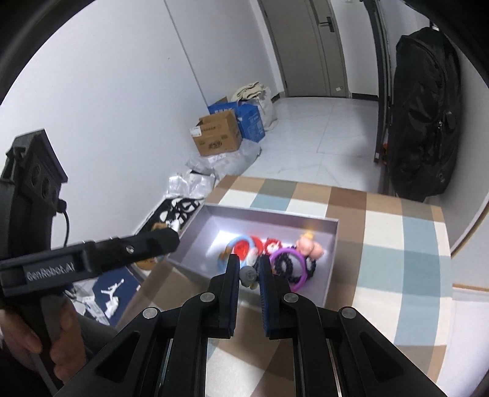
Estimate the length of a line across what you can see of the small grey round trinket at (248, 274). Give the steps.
Physical size ≈ 1.4 cm
Edges: (248, 265), (248, 287)
Size in the image = 287 - 265 = 22 px
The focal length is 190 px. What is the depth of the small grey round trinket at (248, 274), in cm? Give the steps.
Depth = focal length · physical size / size in the image = 190 · 1.4 / 22 = 12.1 cm
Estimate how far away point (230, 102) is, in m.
1.112
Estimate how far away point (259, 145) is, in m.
1.210
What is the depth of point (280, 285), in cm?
8.8
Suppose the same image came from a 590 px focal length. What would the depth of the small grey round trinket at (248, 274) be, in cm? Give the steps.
Depth = focal length · physical size / size in the image = 590 · 1.4 / 22 = 37.5 cm
